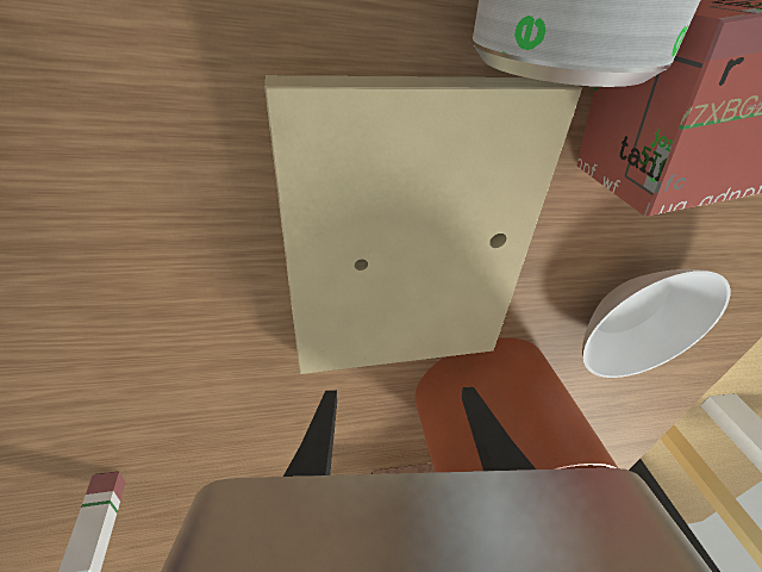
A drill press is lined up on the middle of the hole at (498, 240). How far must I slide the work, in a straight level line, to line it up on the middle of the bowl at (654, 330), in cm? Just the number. 12
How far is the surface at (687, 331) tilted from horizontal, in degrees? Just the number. 54
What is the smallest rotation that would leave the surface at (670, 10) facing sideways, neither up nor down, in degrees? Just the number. 78
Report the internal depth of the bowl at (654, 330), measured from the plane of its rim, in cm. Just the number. 2
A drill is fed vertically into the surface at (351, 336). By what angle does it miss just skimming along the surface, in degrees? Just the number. 90
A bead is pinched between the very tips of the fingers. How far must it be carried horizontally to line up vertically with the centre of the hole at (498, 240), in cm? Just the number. 6
